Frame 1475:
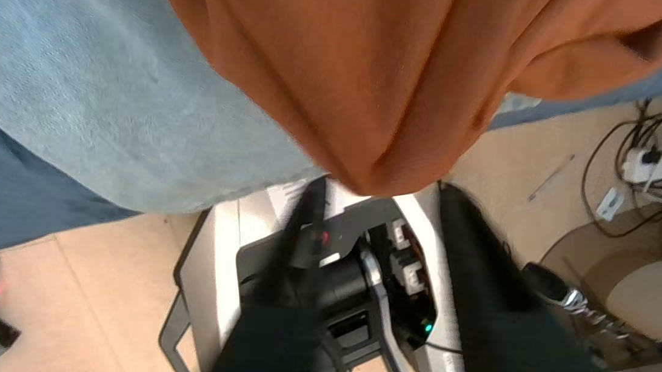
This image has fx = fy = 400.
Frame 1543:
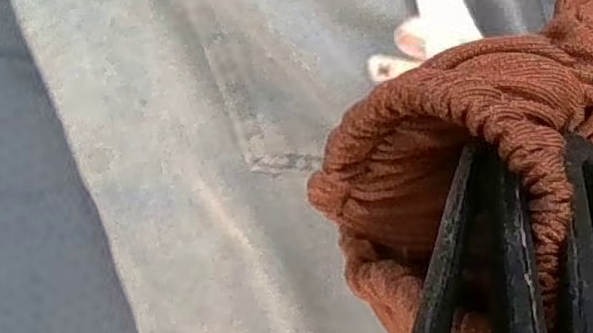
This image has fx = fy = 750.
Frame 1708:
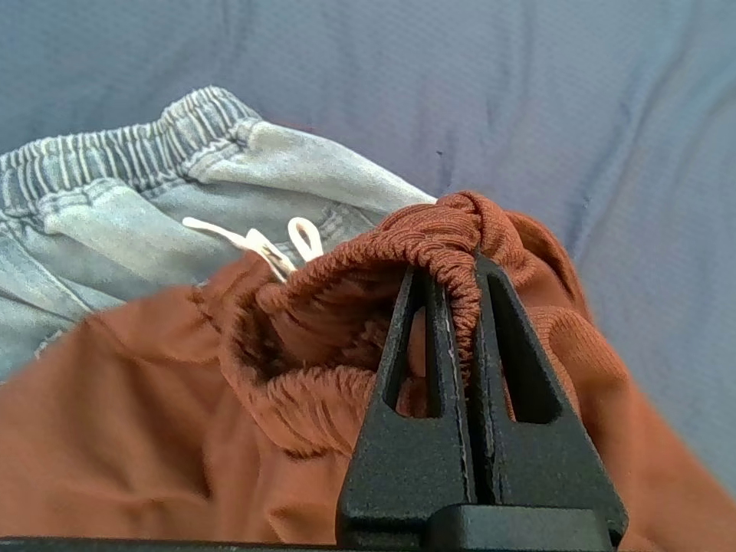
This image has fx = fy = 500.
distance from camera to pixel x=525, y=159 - 379 mm
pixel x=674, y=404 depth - 359 mm
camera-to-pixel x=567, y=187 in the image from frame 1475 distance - 1053 mm
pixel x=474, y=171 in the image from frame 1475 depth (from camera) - 972 mm
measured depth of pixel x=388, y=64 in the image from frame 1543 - 353 mm
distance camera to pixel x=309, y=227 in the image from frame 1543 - 391 mm
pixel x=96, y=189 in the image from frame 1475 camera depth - 226 mm
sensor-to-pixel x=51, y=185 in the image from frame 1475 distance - 225 mm
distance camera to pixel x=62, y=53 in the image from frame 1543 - 370 mm
